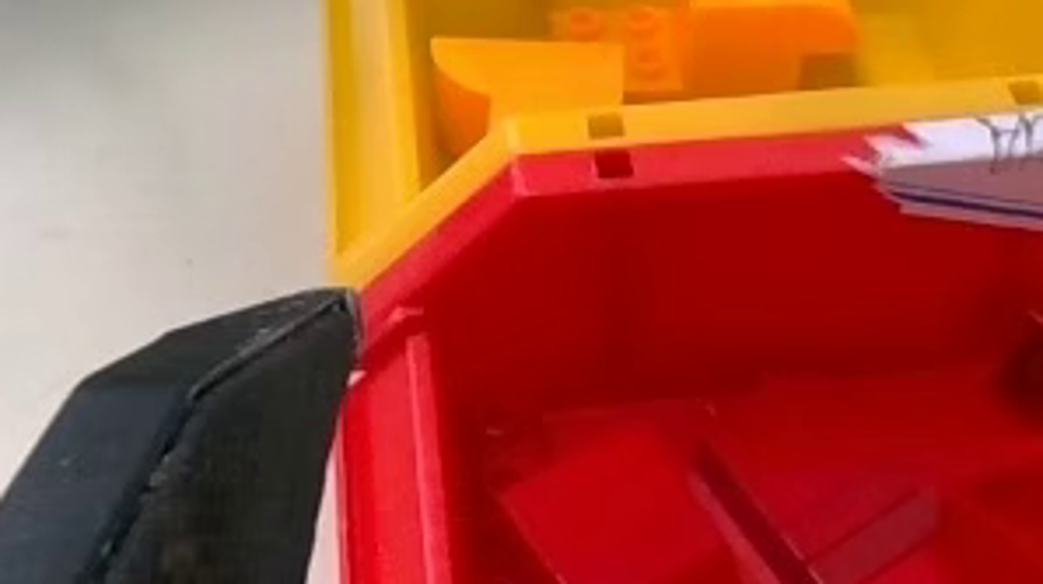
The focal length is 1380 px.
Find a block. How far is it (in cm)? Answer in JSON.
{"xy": [488, 78], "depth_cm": 32.8}
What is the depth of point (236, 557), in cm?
7.8
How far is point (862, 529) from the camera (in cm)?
27.8
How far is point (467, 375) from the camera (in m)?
0.282
